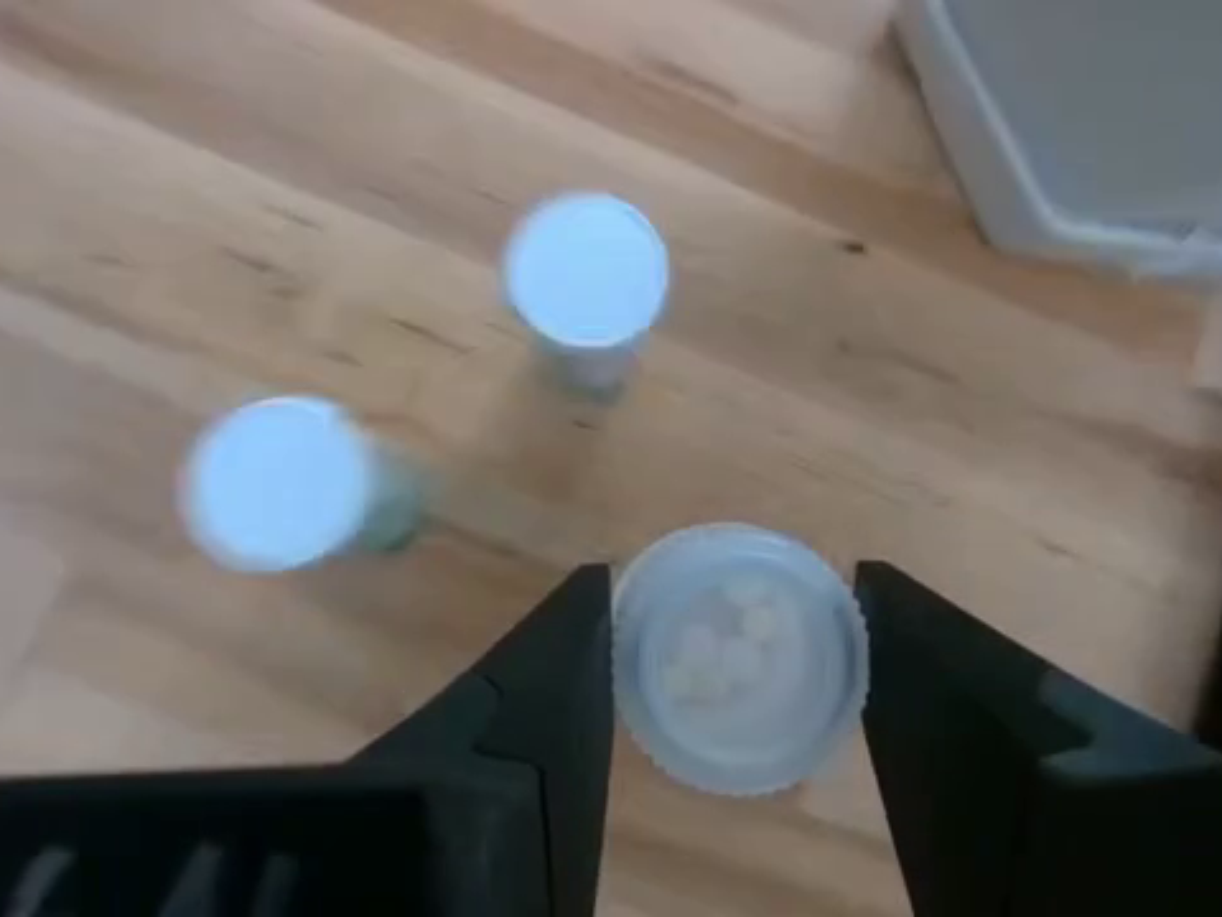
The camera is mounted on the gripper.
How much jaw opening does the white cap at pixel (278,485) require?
28 mm
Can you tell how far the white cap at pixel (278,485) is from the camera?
124 mm
